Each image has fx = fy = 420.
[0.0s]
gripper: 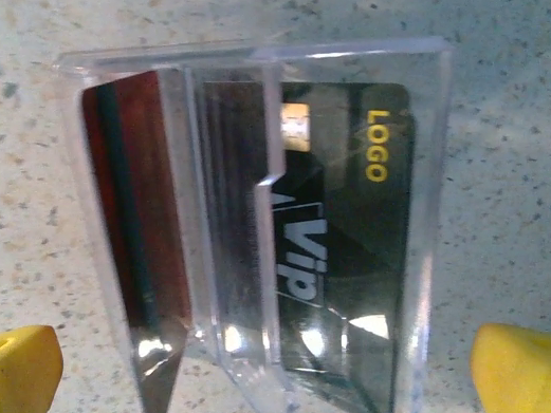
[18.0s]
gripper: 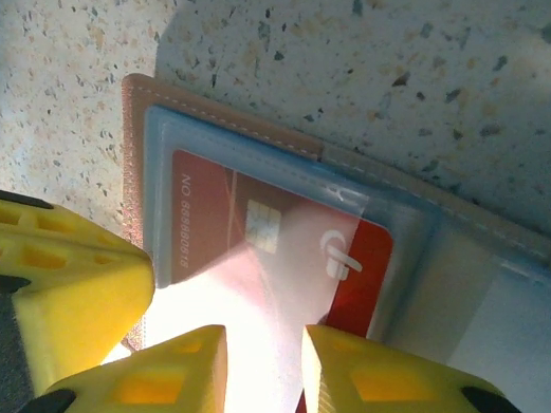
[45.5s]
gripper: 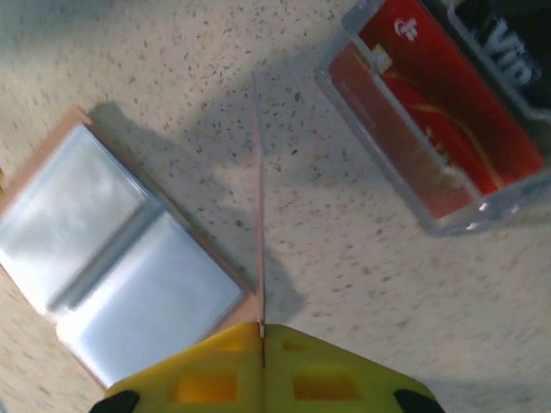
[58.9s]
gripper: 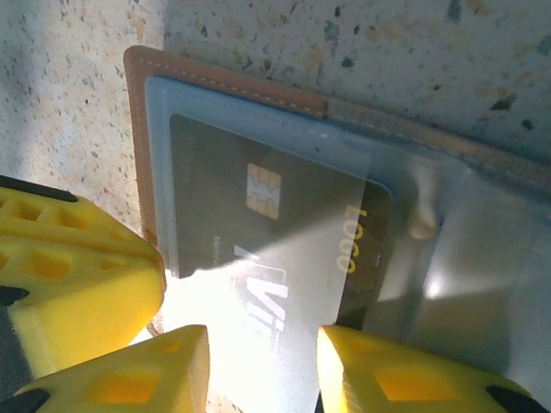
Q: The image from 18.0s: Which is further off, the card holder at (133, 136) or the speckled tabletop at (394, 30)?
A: The card holder
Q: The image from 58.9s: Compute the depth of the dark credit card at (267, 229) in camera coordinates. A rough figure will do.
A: 0.09 m
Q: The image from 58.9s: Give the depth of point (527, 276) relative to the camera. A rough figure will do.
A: 0.06 m
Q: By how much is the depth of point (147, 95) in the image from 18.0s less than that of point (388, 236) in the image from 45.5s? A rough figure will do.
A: 0.10 m
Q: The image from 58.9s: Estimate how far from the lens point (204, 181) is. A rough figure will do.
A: 0.10 m
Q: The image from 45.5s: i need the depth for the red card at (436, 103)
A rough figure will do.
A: 0.17 m
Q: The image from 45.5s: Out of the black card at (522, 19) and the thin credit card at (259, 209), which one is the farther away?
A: The thin credit card
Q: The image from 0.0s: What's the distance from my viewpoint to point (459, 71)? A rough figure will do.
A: 0.14 m
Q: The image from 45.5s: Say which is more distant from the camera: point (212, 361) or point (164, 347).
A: Point (164, 347)
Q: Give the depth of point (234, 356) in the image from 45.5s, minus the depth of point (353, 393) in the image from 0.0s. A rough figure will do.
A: -0.04 m
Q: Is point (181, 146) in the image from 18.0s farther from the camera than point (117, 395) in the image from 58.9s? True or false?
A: True
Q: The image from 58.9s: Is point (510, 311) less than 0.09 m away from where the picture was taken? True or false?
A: True
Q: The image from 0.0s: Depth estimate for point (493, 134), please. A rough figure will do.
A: 0.16 m
